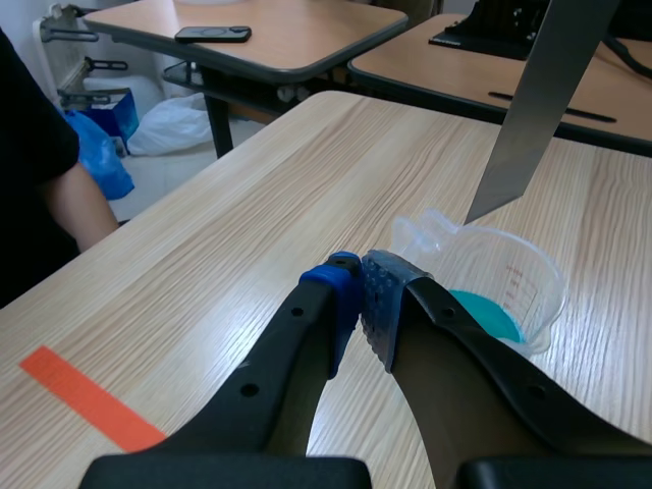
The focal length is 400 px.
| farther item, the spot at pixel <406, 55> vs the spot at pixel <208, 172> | The spot at pixel <406, 55> |
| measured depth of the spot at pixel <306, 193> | 17.6 inches |
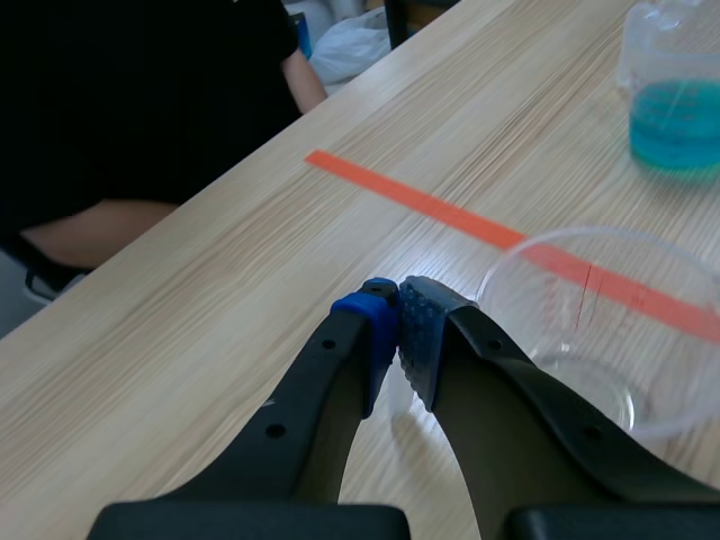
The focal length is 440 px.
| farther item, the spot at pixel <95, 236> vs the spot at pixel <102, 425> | The spot at pixel <95, 236> |
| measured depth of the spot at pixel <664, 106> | 11.4 inches |
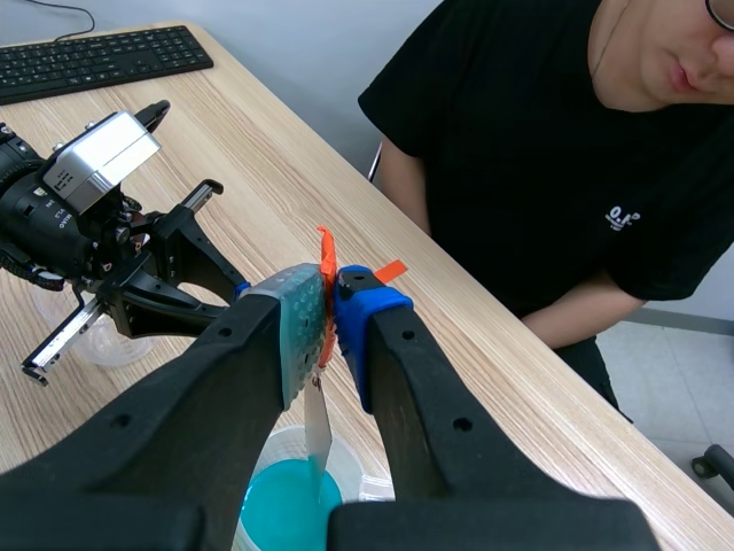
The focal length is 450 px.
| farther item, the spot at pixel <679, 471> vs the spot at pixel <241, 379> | The spot at pixel <679, 471> |
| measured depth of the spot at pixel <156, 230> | 10.5 inches |
